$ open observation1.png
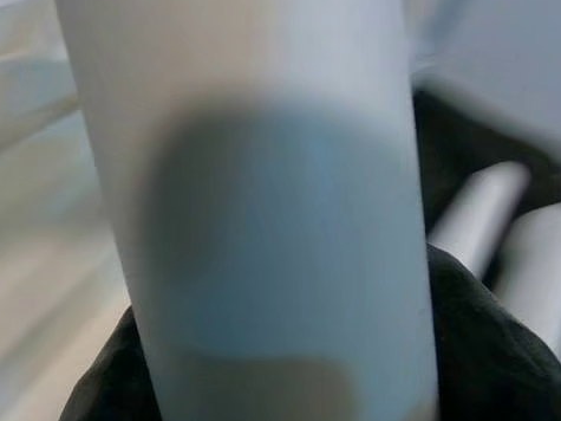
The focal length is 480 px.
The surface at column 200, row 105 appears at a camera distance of 2.4 inches.
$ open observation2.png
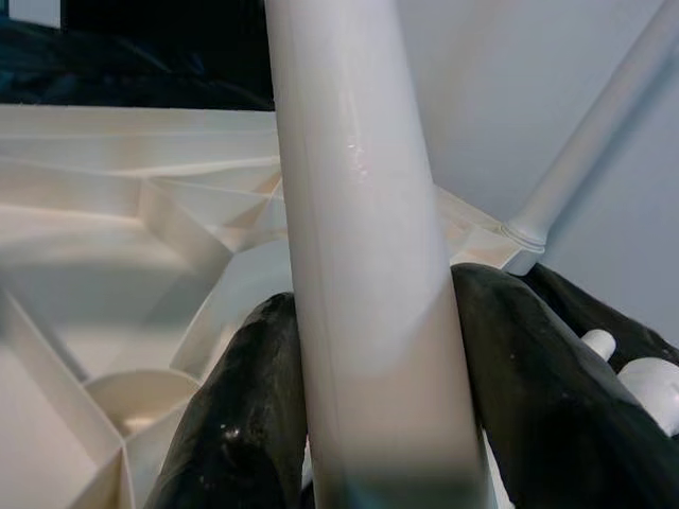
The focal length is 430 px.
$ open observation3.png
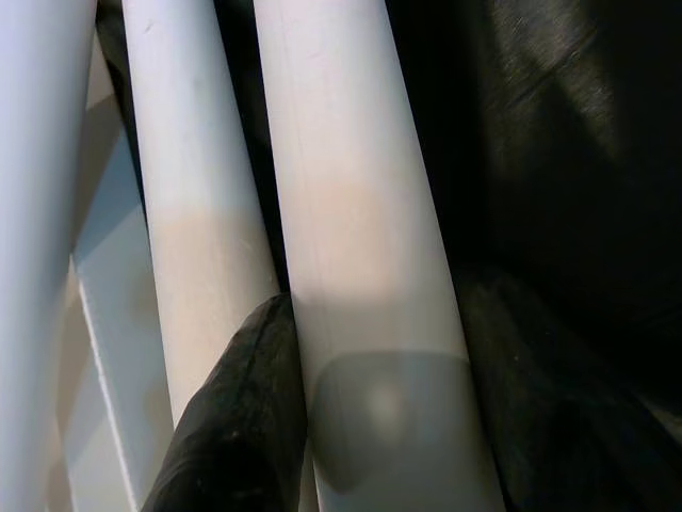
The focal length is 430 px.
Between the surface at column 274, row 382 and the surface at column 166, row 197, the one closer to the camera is the surface at column 274, row 382.
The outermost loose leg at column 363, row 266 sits 3.2 inches from the camera.
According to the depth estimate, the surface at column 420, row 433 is 2.9 inches from the camera.
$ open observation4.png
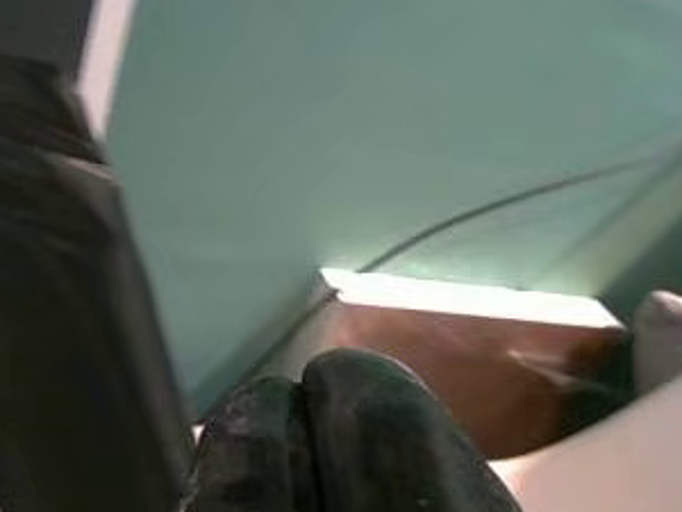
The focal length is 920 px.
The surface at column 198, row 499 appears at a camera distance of 2.9 inches.
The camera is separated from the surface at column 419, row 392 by 3.3 inches.
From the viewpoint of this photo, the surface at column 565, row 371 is 37.6 inches away.
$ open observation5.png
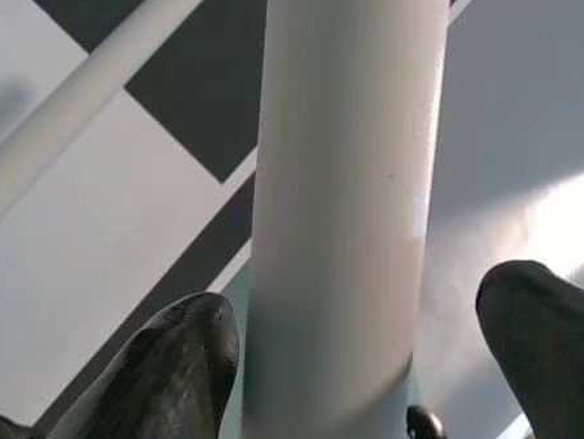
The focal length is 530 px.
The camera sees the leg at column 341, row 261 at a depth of 3.4 inches.
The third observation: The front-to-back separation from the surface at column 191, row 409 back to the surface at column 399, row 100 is 1.1 inches.
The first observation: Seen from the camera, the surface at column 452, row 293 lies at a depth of 2.7 inches.
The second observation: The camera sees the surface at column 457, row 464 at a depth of 2.8 inches.
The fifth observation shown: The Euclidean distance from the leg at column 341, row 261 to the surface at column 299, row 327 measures 0.5 inches.
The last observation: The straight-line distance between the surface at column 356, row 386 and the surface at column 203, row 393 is 1.0 inches.
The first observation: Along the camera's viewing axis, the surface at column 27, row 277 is 10.1 inches out.
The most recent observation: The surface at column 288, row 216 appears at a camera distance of 3.5 inches.
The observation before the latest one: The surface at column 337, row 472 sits 2.8 inches from the camera.
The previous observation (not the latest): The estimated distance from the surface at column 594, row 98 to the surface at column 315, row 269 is 11.1 inches.
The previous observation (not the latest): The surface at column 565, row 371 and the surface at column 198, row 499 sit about 36.2 inches from each other.
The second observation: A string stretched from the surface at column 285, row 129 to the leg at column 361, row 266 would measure 1.4 inches.
